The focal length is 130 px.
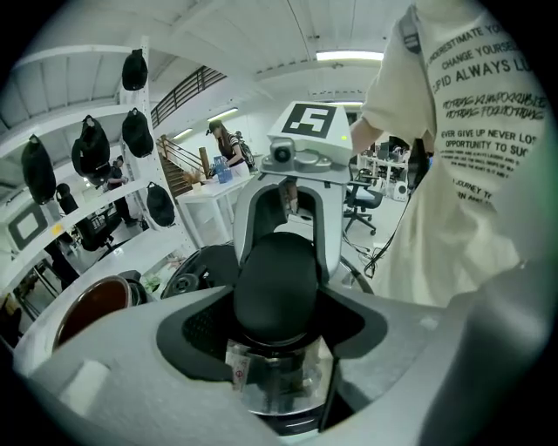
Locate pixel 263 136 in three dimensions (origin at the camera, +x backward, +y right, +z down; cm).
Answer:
(-365.9, -34.9, -262.3)

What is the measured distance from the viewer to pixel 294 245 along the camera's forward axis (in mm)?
112

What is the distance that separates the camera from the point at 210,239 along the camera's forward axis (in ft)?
5.798

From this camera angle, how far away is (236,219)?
123 millimetres

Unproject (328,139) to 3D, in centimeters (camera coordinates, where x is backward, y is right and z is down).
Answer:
(-11.3, 5.2, -8.0)

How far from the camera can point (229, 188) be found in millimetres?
1255

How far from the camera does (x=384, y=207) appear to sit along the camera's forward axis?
79.51 inches

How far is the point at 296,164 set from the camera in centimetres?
13.3

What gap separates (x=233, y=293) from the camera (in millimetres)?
92

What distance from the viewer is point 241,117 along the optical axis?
348.1 centimetres

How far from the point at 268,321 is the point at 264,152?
4.414 metres

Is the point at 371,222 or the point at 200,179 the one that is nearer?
the point at 200,179

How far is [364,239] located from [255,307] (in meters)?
1.727

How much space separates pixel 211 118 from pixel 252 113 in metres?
1.379

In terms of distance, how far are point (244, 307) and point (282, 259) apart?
0.151 ft

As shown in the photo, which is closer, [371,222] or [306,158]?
[306,158]

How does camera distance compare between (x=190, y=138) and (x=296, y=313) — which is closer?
(x=296, y=313)

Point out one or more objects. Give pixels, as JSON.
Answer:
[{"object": "pot", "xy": [91, 307]}]
